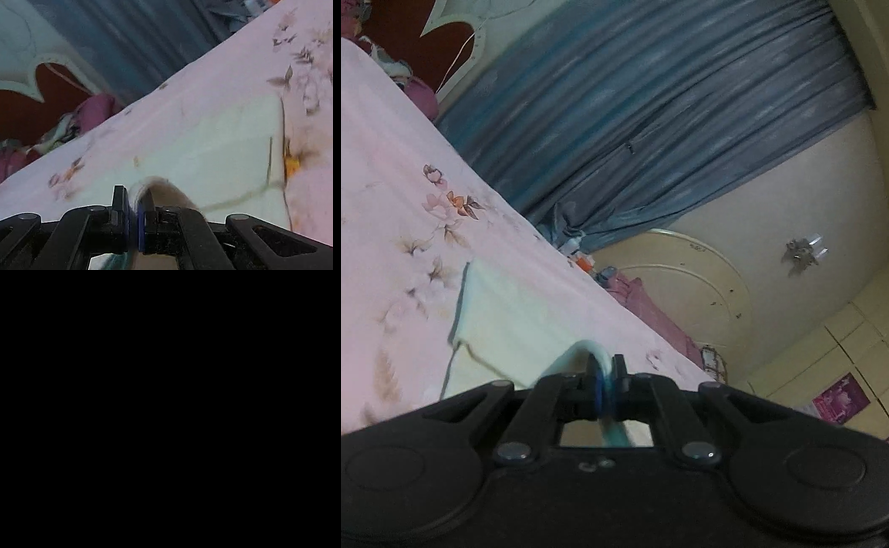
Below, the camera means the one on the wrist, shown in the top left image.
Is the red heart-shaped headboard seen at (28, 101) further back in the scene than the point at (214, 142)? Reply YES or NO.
YES

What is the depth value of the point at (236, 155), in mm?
432 millimetres

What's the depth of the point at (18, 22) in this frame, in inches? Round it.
68 inches

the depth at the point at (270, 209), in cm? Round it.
33 centimetres

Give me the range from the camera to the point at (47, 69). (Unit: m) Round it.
1.87 metres

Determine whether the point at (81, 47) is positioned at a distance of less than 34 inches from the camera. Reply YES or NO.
NO

